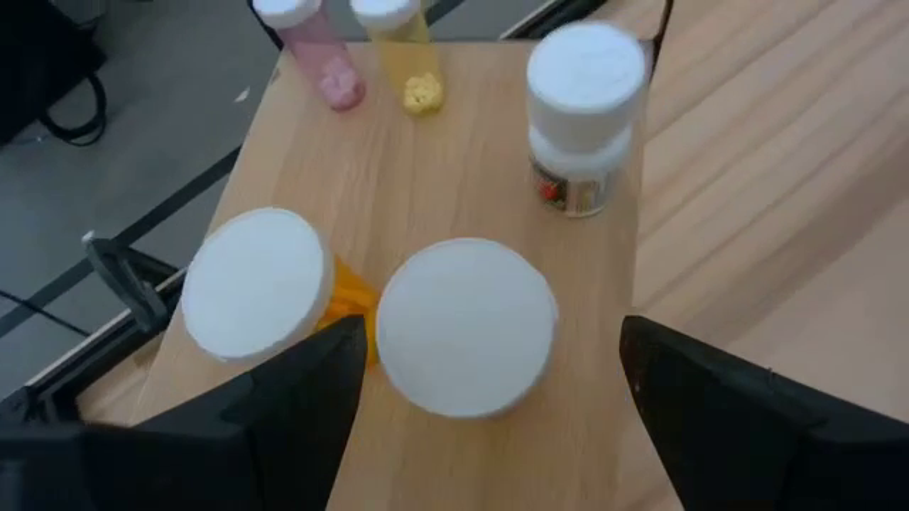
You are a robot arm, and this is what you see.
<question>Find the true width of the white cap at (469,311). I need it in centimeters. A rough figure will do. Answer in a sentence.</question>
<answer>It's about 4 centimeters across.</answer>
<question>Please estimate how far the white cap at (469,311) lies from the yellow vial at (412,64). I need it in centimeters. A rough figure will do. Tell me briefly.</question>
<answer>Around 13 centimeters.</answer>
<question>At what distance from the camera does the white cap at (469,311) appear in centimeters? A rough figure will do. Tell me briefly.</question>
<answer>About 11 centimeters from the camera.</answer>
